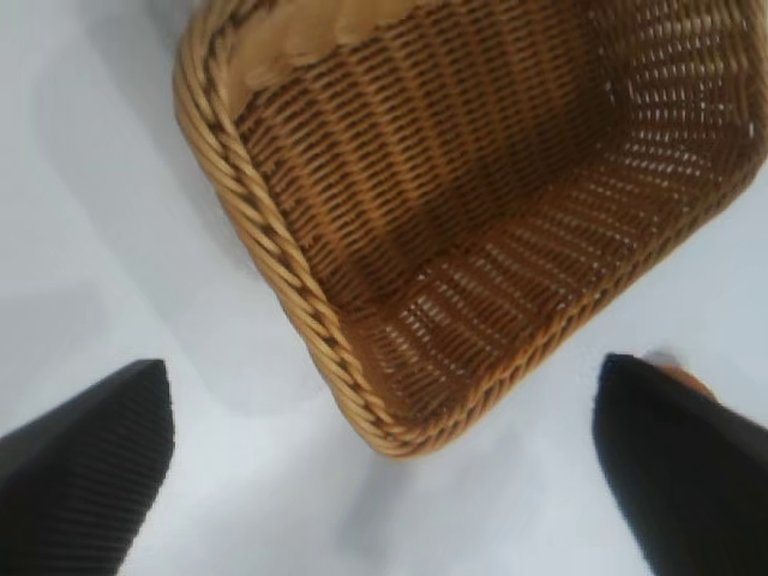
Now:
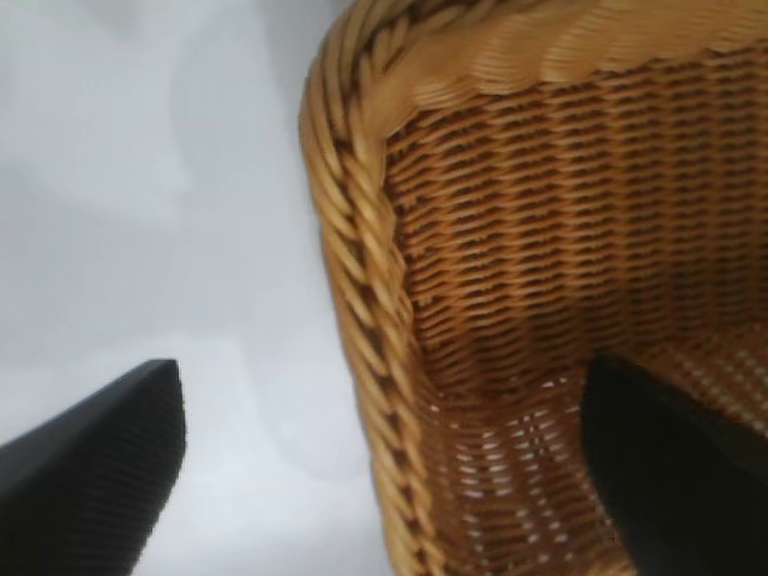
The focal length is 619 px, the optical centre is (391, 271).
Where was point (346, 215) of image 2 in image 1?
[234, 178]
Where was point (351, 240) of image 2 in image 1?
[243, 195]
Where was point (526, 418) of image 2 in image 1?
[412, 306]
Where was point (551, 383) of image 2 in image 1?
[421, 276]
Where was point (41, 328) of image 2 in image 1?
out of view
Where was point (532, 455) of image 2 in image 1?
[424, 329]
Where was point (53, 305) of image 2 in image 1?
out of view
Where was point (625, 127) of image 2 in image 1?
[412, 65]
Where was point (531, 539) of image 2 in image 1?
[441, 380]
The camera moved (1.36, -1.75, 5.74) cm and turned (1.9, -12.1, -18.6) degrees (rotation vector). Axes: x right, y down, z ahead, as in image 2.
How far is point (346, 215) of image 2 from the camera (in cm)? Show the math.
Match in image 1: (234, 178)
Lens distortion: small
With the camera's turn undone = (234, 178) rotated by (-1.9, 12.1, 18.6) degrees = (399, 178)
Disparity in x = 399 - 346 = 53 px
Pixels from centre = 399 - 391 = 8 px
Depth = (focal length * move right - pixels from centre * move ahead) / disparity = (619 * 1.36 - 8 * 5.74) / 53 = (841.84 - 45.92) / 53 = 795.92 / 53 = 15.0 cm
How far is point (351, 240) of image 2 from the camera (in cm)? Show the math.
Match in image 1: (243, 195)
Lens distortion: small
With the camera's turn undone = (243, 195) rotated by (-1.9, 12.1, 18.6) degrees = (402, 196)
Disparity in x = 402 - 351 = 51 px
Pixels from centre = 402 - 391 = 11 px
Depth = (focal length * move right - pixels from centre * move ahead) / disparity = (619 * 1.36 - 11 * 5.74) / 51 = (841.84 - 63.14) / 51 = 778.7 / 51 = 15.3 cm
